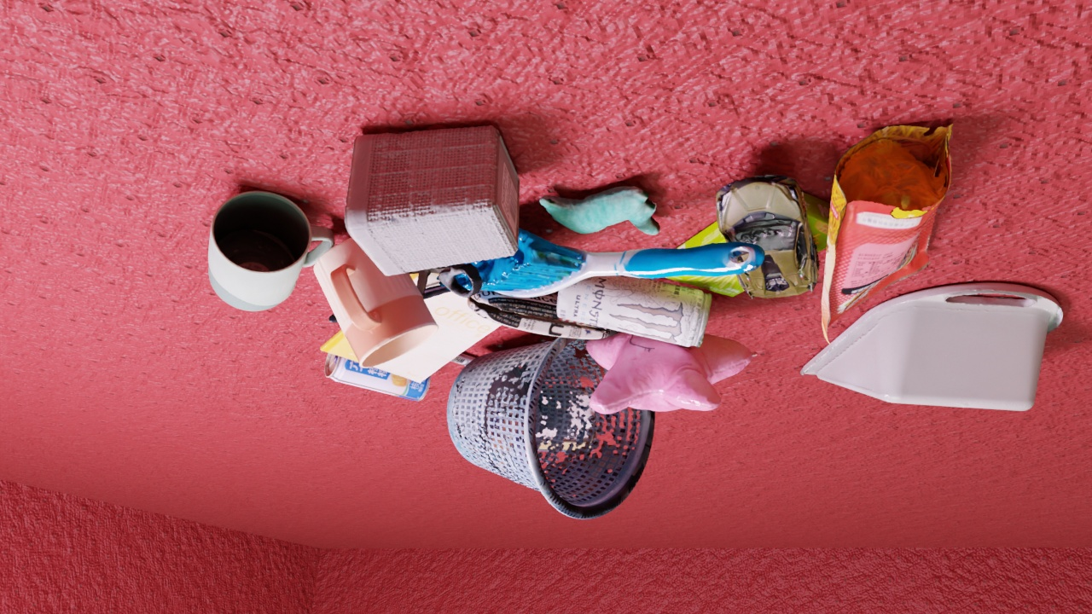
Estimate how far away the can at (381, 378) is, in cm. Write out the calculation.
Opposite edges: (324, 365), (426, 391)
True size across the line of sight ≈ 14.2 cm
Apparent size = √((426 − 324)² + (391 − 365)²) = 105 px
Focal length ≈ 780 px
Distance = focal length × true size ÷ apparent size = 780 × 14.2 ÷ 105 = 105.5 cm
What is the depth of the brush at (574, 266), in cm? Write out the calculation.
Opposite edges: (442, 280), (762, 250)
True size across the line of sight ≈ 28.0 cm
Apparent size = √((762 − 442)² + (280 − 250)²) = 321 px
Distance = focal length × true size ÷ apparent size = 780 × 28.0 ÷ 321 = 68.0 cm
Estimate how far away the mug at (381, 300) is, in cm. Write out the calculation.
Opposite edges: (344, 240), (404, 353)
True size across the line of sight ≈ 12.0 cm
Apparent size = √((404 − 344)² + (353 − 240)²) = 128 px
Distance = focal length × true size ÷ apparent size = 780 × 12.0 ÷ 128 = 73.1 cm
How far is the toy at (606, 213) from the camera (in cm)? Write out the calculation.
Opposite edges: (541, 204), (656, 207)
True size across the line of sight ≈ 9.9 cm
Apparent size = √((656 − 541)² + (207 − 204)²) = 115 px
Distance = focal length × true size ÷ apparent size = 780 × 9.9 ÷ 115 = 67.1 cm
